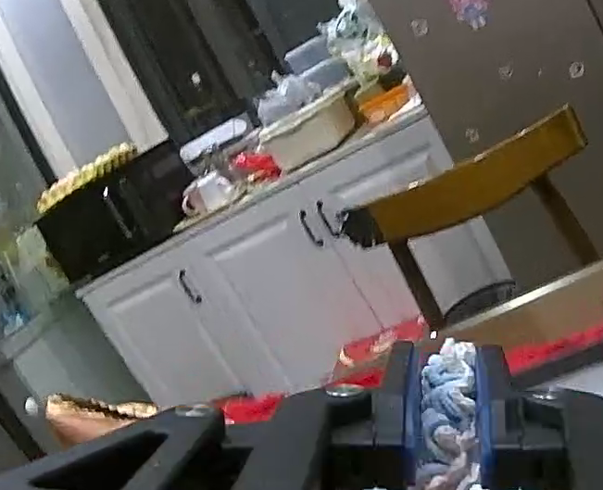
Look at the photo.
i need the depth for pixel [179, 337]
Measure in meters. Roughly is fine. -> 2.2 m
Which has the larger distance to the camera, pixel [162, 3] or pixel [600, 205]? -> Pixel [162, 3]
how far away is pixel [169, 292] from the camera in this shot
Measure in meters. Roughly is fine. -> 2.2 m
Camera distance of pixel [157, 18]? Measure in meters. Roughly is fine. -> 2.4 m
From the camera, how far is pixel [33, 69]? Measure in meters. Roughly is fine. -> 2.5 m
